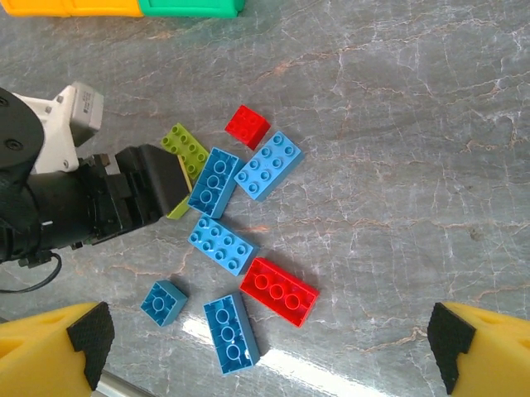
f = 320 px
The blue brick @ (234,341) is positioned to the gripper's left.
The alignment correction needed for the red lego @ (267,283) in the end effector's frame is 1mm left and 122mm down.
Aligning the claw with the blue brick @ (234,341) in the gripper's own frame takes 31mm left and 172mm down.
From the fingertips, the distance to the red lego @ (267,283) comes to 196mm.
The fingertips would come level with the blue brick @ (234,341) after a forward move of 135mm.
